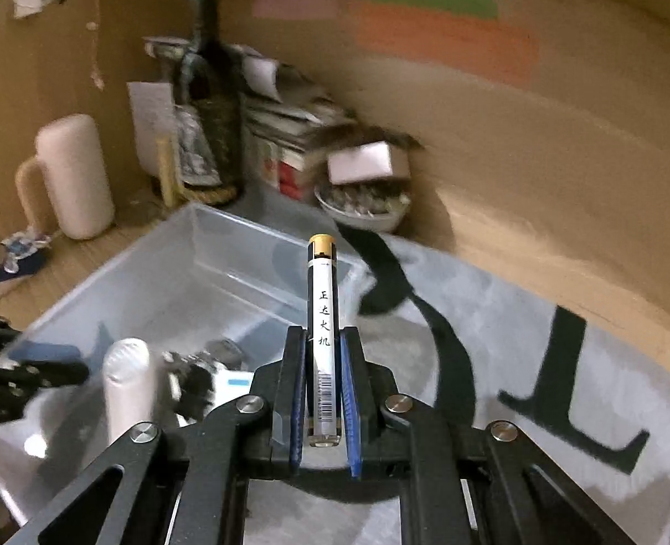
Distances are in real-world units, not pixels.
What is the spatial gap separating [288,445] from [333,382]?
0.118 feet

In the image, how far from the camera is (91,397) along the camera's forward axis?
20.1 centimetres

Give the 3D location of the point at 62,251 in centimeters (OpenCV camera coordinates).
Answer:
(-34.7, -2.2, 33.5)

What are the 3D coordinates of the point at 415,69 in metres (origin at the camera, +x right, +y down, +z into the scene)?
(0.093, -0.225, 0.327)

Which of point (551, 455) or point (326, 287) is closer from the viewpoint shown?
point (326, 287)

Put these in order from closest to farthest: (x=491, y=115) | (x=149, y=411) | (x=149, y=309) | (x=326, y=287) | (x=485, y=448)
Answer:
(x=485, y=448)
(x=326, y=287)
(x=149, y=411)
(x=149, y=309)
(x=491, y=115)

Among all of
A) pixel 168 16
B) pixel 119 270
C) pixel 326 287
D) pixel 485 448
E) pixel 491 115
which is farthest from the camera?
pixel 168 16

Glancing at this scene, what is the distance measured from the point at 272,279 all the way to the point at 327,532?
7.86 inches

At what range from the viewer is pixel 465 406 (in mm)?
235

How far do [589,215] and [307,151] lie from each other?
1.051 ft

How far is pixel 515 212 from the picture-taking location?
1.140 ft

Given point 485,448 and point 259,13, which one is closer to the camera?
point 485,448

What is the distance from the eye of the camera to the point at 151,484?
0.051 meters

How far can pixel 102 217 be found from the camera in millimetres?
360

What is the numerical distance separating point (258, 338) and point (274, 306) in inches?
1.37

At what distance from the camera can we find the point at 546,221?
12.93 inches

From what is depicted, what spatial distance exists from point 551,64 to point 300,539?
435 millimetres

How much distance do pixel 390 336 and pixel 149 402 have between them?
193 millimetres

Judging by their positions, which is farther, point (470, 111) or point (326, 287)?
point (470, 111)

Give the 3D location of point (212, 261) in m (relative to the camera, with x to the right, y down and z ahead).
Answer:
(-0.113, -0.009, 0.304)

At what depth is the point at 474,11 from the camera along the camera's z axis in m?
0.252

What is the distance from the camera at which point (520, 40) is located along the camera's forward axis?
0.244 meters

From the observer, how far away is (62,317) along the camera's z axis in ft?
0.583
